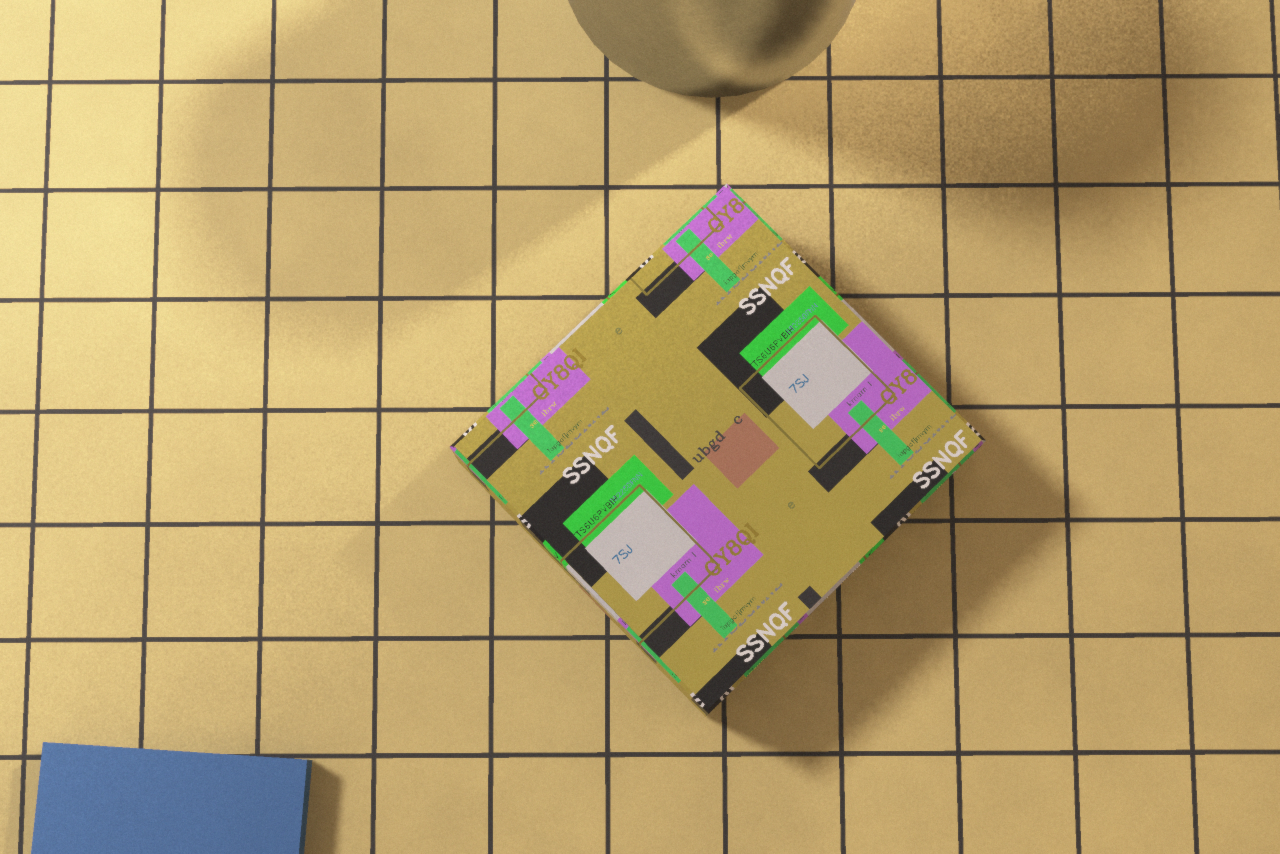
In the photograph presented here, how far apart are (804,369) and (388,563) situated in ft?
0.35

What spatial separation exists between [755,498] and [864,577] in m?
0.04

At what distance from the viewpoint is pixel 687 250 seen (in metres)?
0.49

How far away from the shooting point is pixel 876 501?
19.08 inches

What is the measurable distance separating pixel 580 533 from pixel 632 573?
0.56 inches

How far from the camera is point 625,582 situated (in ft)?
1.58

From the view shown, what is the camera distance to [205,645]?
0.51 metres

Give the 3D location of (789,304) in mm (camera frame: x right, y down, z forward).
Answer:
(33, -27, 492)

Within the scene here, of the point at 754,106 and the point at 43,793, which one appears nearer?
the point at 43,793

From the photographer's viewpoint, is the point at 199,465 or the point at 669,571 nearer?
the point at 669,571

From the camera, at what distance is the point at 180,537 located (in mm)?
511

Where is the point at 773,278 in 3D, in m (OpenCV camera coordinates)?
(0.030, -0.033, 0.493)

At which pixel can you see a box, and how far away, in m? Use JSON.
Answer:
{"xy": [716, 448], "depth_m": 0.487}

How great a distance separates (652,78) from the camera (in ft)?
1.71

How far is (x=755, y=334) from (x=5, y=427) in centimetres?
17.6

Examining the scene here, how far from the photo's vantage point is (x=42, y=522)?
0.51 meters

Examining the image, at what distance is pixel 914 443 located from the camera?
0.49 m
